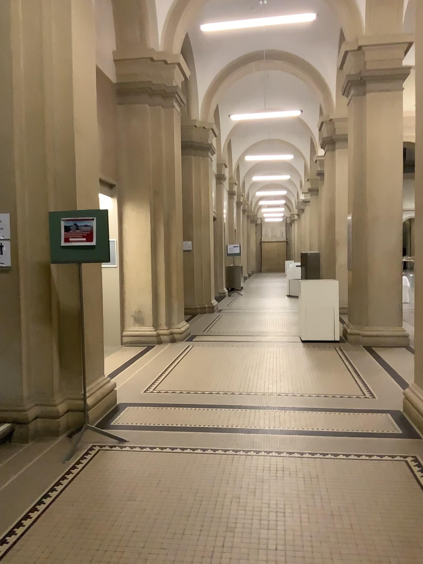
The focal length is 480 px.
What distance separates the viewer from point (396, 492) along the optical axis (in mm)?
2904

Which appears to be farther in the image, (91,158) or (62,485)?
(91,158)

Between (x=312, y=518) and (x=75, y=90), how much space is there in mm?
3703

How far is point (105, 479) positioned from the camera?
3143 millimetres

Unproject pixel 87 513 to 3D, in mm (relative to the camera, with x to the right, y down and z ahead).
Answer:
(-701, 1306, 2745)

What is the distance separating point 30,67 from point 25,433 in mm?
2924

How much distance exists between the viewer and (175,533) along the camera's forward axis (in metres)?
2.55

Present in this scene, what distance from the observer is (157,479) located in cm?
313

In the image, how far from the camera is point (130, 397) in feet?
15.7

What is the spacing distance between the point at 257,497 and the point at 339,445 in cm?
99

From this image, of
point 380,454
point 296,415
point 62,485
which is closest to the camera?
point 62,485

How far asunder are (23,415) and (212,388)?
72.9 inches

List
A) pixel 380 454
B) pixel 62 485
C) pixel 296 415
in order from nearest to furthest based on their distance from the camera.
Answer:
pixel 62 485
pixel 380 454
pixel 296 415

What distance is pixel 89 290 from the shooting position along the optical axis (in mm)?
4243

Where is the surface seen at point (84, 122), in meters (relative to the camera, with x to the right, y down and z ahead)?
(-1.11, -1.40, 4.24)

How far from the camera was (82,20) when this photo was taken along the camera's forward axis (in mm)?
4194

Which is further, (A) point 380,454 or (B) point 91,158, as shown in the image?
(B) point 91,158

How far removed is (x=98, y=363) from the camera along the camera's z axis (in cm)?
418

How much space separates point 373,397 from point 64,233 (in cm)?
317

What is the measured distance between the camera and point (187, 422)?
4.15 meters

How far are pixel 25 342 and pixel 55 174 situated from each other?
1.41m

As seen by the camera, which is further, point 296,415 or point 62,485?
point 296,415

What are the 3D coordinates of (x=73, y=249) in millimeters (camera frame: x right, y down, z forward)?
(-1047, -245, 3674)
